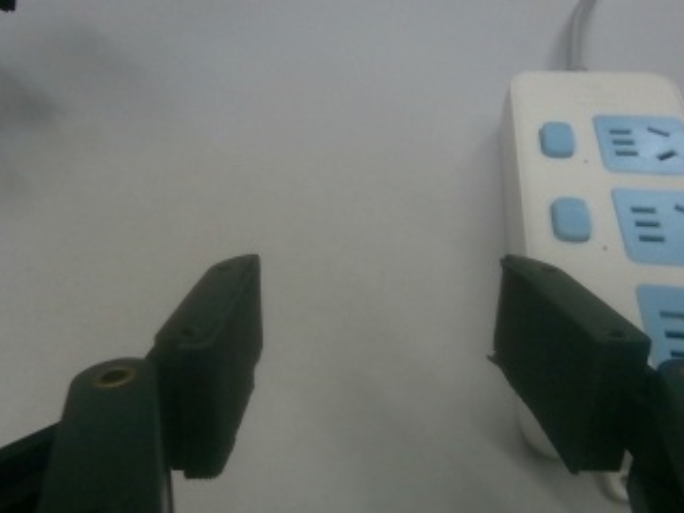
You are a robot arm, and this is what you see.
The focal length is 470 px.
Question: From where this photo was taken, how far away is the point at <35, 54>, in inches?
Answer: 12.4 inches

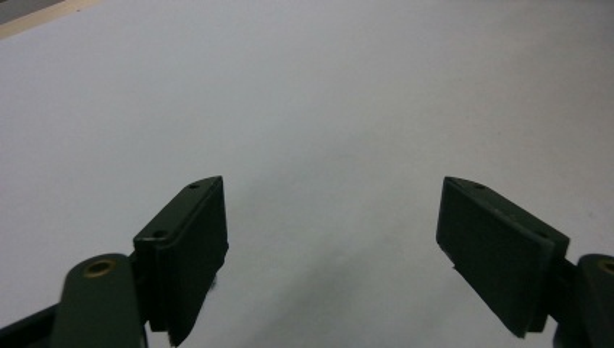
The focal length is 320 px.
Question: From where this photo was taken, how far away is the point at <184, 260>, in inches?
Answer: 2.8 inches

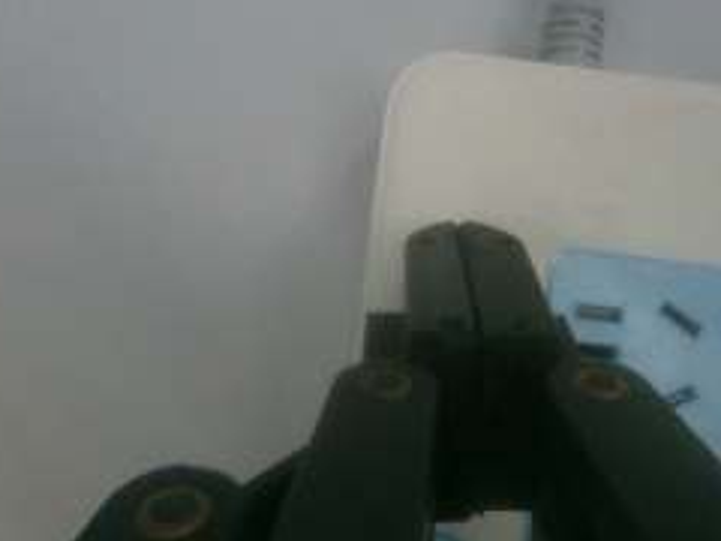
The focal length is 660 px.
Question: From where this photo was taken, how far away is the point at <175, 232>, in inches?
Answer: 5.7 inches

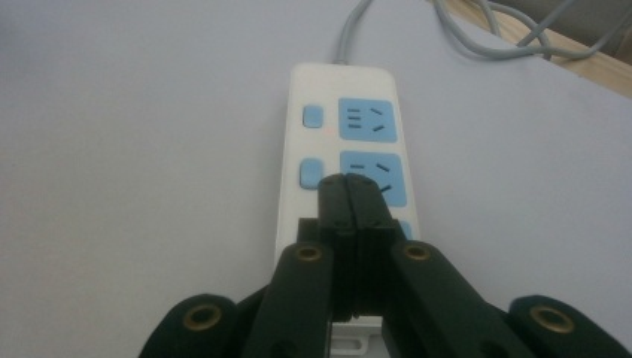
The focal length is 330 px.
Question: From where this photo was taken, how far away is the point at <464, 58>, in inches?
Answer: 11.2 inches

